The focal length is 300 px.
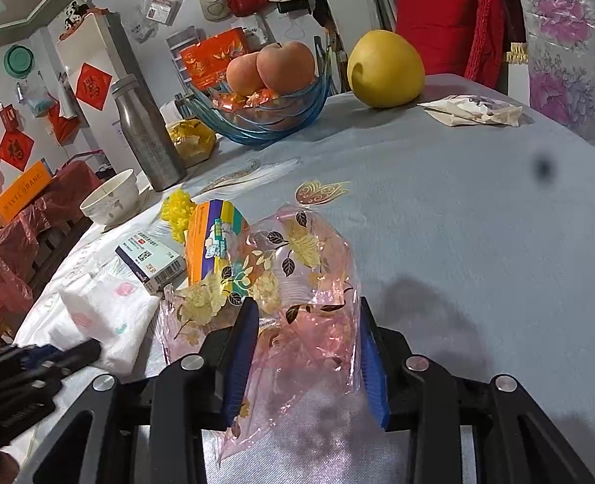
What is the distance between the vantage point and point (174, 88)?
2.157m

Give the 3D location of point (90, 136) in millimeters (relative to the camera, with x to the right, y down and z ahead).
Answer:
(-2004, -981, 2297)

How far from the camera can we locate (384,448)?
4.31 inches

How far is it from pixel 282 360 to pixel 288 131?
38.4 centimetres

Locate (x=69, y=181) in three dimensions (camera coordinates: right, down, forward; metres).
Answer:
(-1.353, -0.337, 1.401)

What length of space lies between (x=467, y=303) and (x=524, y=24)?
1.894 ft

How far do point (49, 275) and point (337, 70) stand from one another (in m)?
2.245

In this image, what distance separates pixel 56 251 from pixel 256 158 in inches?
59.15

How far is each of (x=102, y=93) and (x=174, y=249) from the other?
2418 mm

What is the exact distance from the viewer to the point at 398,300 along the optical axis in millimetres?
171

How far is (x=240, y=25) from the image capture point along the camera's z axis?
1.824 m

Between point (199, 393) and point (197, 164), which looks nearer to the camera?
point (199, 393)

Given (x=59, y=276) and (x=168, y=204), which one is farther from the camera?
(x=59, y=276)

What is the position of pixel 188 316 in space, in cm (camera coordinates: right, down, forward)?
(-5.1, 3.5, 13.4)

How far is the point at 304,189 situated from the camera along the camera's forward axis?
0.307 meters

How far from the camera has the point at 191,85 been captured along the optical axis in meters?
1.823

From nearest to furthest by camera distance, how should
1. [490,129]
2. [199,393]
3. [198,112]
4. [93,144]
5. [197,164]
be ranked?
1. [199,393]
2. [490,129]
3. [198,112]
4. [197,164]
5. [93,144]

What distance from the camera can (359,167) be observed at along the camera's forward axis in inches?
12.03

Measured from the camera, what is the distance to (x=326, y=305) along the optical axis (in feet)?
0.424

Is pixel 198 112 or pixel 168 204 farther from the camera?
pixel 198 112

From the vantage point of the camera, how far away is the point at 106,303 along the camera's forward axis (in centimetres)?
26.5

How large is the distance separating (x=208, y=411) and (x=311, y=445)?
83mm

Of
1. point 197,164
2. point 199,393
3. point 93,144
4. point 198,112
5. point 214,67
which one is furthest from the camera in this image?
point 93,144
